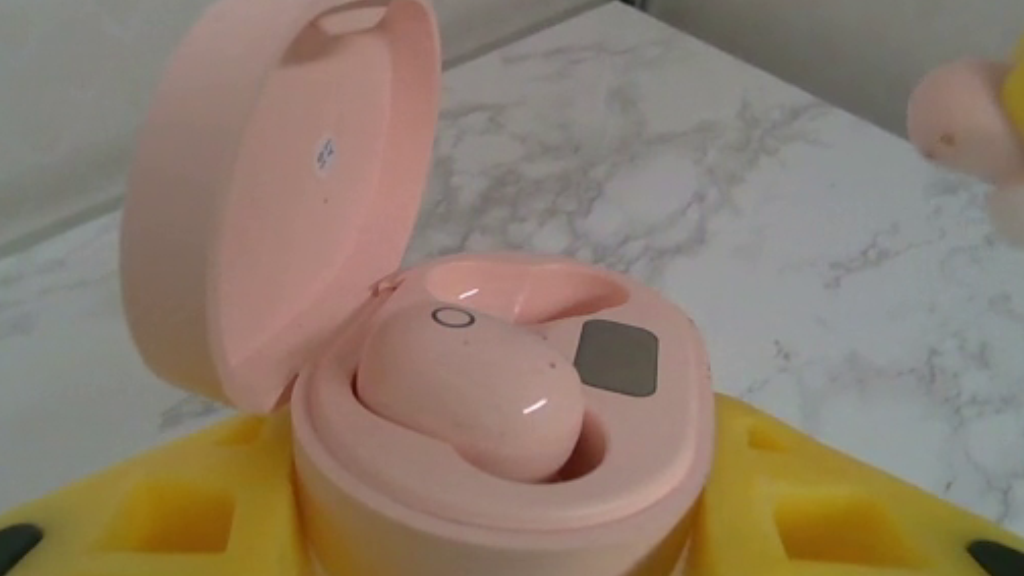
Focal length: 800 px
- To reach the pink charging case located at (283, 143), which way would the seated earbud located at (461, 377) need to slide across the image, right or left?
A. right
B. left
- B.
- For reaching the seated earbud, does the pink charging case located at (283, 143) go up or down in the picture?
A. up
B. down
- B.
